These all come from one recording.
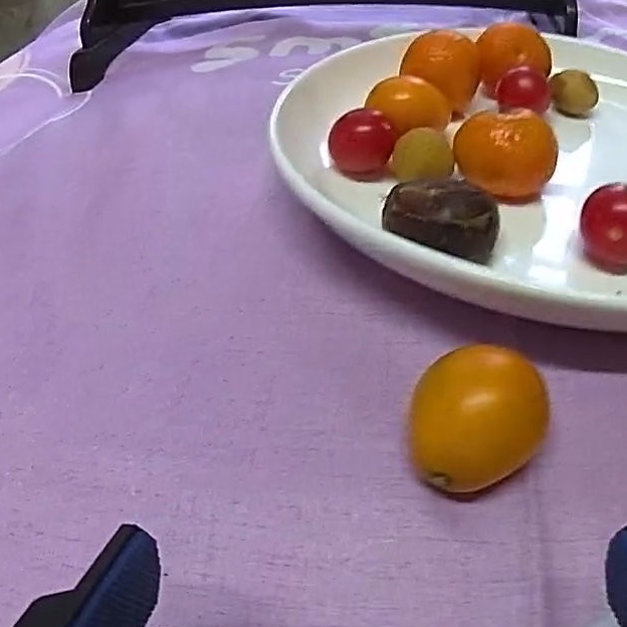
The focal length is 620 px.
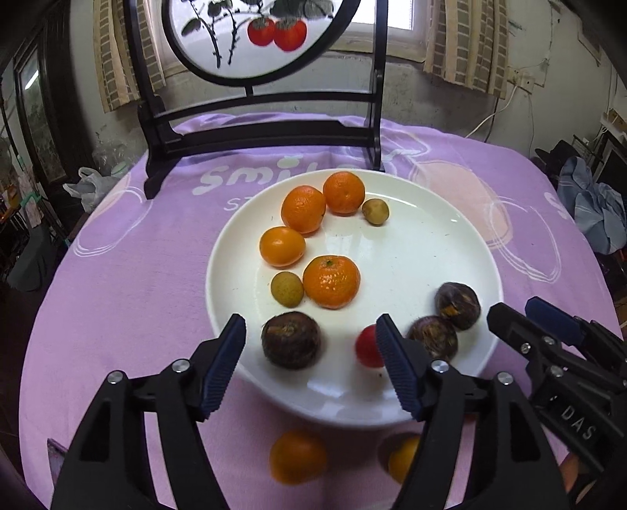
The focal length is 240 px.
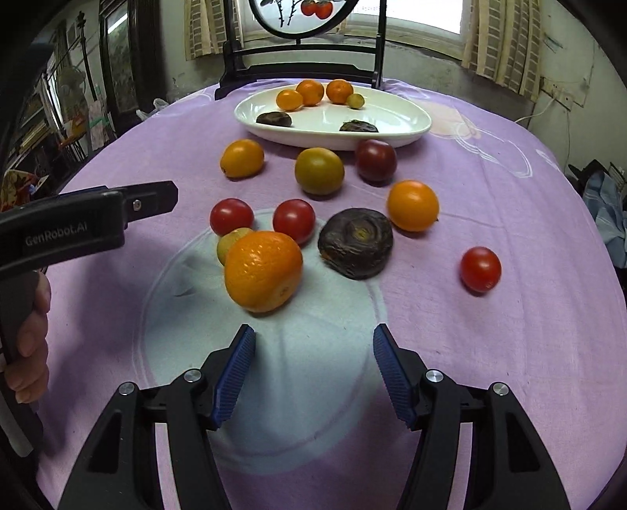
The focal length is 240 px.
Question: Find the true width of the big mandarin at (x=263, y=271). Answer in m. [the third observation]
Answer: 0.039 m

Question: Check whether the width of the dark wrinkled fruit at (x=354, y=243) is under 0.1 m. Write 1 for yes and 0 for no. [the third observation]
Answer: 1

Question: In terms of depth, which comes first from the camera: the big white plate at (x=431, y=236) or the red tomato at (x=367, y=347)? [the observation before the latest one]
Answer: The red tomato

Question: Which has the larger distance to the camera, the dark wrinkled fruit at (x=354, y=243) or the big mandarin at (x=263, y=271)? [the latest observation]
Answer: The dark wrinkled fruit

